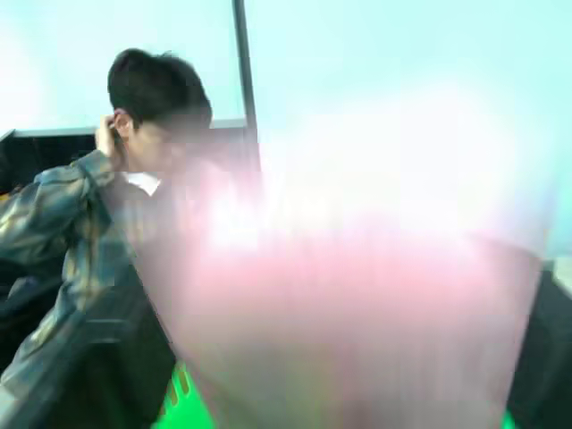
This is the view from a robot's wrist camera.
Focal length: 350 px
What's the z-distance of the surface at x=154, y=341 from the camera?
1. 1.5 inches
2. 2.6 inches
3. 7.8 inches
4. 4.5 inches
2

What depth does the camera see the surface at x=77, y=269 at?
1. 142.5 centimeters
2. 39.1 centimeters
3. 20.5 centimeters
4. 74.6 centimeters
4

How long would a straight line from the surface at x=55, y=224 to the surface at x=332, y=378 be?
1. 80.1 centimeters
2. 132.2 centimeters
1

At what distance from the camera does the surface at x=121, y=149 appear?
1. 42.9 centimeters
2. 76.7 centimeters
2

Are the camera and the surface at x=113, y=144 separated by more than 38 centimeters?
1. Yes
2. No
1

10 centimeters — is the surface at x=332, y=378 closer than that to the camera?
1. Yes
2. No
1

